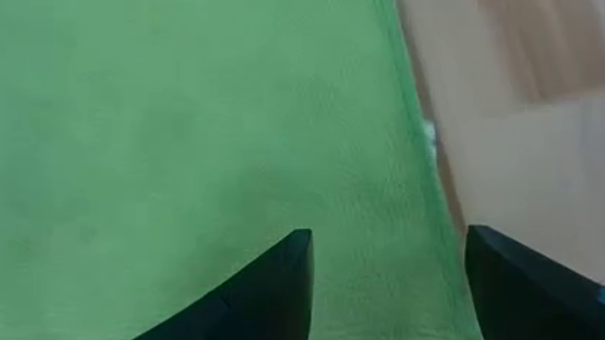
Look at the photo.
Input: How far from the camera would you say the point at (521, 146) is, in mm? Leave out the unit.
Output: 111
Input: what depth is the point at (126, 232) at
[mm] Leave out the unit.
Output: 136
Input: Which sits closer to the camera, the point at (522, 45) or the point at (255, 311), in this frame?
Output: point at (255, 311)
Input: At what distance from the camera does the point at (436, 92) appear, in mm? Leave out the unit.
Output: 116
